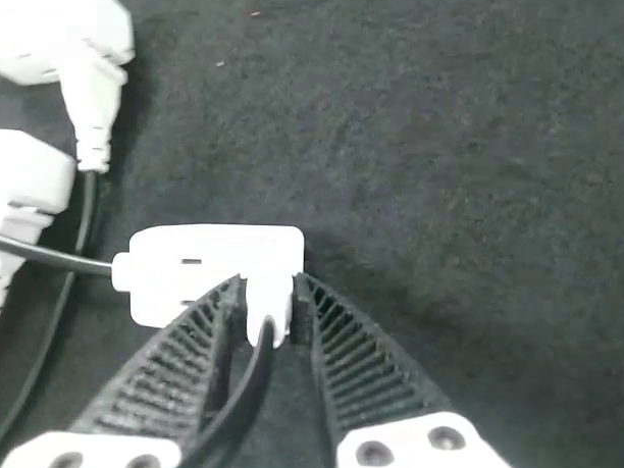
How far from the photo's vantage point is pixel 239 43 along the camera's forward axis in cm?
16.8

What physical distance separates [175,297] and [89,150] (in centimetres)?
6.3

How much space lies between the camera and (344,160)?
154mm

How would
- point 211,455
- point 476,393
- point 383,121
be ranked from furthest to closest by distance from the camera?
point 383,121, point 476,393, point 211,455

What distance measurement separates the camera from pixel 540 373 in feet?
0.437

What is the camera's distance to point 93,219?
15.9 centimetres

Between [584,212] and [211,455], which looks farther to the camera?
[584,212]

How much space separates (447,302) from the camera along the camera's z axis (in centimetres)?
14.0

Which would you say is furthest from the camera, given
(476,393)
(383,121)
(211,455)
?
(383,121)

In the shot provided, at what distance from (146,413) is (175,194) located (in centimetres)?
9.2

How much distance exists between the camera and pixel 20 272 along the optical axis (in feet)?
0.529

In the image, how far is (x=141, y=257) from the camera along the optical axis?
132mm

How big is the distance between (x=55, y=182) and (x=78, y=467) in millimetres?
110

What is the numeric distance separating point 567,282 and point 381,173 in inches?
2.49

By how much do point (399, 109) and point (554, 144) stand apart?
0.161 feet

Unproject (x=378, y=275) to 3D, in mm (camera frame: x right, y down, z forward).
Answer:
(21, 13, 145)

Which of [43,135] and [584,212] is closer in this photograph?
[584,212]

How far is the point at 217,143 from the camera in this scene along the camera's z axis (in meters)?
0.161

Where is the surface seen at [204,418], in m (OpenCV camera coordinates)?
(-0.019, 0.033, 0.083)

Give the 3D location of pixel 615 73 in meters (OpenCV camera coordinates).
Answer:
(0.096, -0.051, 0.148)

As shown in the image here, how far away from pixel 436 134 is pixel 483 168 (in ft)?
0.061

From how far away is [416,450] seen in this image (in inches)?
2.99

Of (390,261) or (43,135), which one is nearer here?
(390,261)
